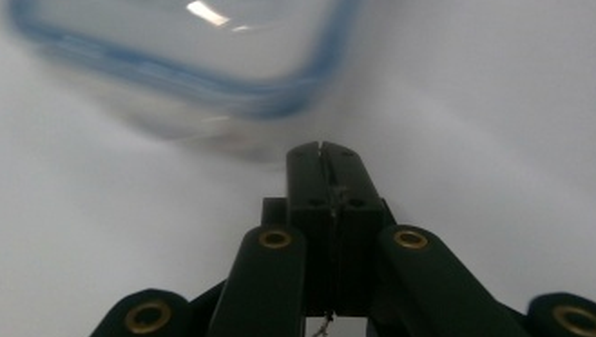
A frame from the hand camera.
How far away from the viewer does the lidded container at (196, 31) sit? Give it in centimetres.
16.1 cm
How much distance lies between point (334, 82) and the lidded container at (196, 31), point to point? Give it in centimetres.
6.2 cm
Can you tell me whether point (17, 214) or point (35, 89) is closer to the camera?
point (17, 214)
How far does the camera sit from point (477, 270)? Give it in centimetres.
12.3 cm
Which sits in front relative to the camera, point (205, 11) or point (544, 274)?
point (544, 274)
